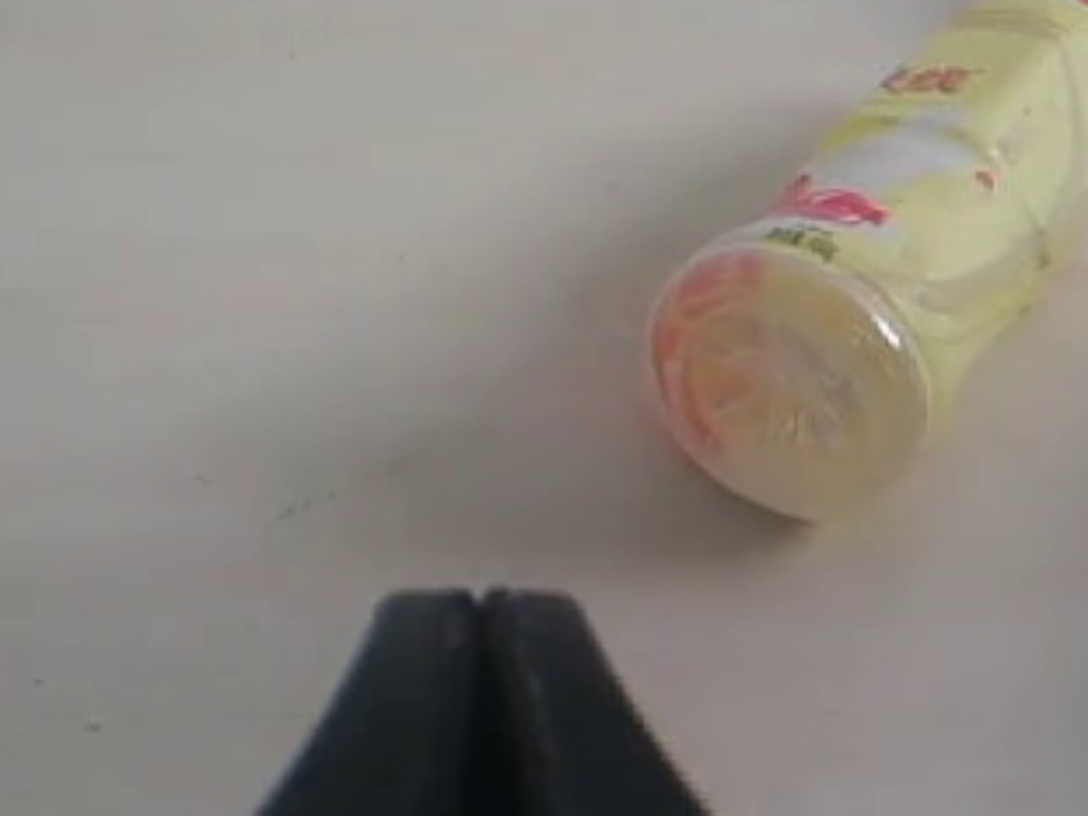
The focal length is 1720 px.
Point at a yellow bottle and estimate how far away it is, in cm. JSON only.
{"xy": [820, 330], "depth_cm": 32.5}
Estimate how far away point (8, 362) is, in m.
0.412
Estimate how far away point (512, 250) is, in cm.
45.4
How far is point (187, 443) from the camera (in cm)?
38.9
